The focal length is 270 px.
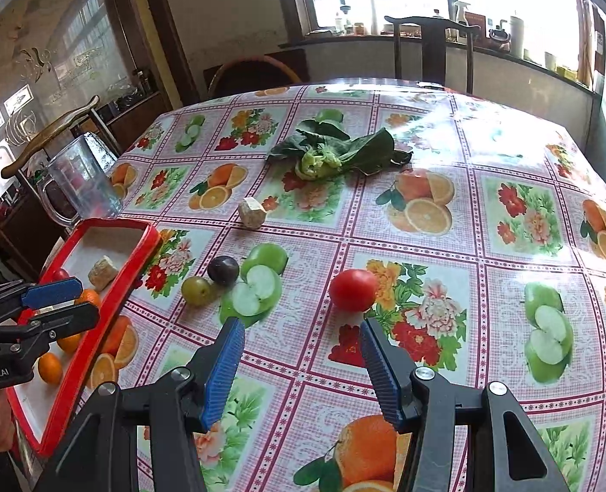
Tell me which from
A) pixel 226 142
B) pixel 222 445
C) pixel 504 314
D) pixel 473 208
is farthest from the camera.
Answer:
pixel 226 142

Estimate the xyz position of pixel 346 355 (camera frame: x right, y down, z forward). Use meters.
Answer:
(0.030, 0.073, 0.165)

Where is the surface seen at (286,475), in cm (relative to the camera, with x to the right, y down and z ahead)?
(-0.9, 13.9, 11.5)

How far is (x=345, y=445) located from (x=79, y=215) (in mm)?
478

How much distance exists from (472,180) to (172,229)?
1.150 feet

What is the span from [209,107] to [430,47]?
1.11 meters

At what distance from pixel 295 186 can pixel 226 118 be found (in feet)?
0.73

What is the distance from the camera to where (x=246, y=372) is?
16.7 cm

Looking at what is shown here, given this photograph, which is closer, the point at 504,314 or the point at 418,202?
the point at 504,314

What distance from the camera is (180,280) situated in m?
0.24

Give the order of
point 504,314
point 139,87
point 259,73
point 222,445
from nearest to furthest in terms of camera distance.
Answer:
1. point 222,445
2. point 504,314
3. point 139,87
4. point 259,73

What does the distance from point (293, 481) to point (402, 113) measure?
42.1 cm

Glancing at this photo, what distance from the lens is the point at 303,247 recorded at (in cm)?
23.5

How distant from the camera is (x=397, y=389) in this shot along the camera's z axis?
0.07m

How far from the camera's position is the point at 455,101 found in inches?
12.59

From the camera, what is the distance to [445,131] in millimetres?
289

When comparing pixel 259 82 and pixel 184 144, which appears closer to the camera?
pixel 184 144

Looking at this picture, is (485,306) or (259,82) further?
(259,82)

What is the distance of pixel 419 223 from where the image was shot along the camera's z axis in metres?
0.23

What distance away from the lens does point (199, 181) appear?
1.148ft

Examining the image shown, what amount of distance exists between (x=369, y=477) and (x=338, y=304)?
0.12 metres

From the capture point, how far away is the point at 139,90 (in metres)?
1.12

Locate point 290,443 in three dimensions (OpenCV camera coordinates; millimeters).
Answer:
(-8, 122, 130)
